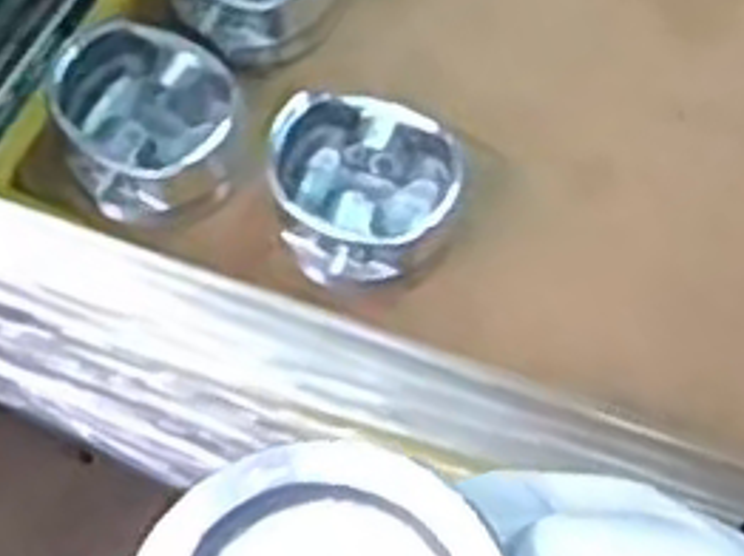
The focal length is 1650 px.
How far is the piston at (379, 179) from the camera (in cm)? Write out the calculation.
Edges: (267, 179), (467, 179)
True size ≈ 8.2 cm
Size in pixels = 467 - 267 = 200 px
Distance = focal length · true size / size in pixels = 1650 · 8.2 / 200 = 67.6 cm
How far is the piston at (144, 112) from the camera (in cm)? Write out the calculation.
Edges: (144, 23), (144, 229)
True size ≈ 8.5 cm
Size in pixels = 229 - 23 = 206 px
Distance = focal length · true size / size in pixels = 1650 · 8.5 / 206 = 68.1 cm
